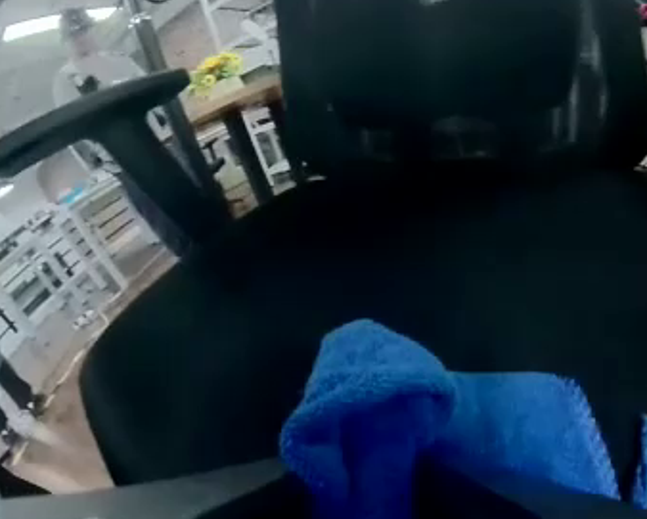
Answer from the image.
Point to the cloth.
(422,443)
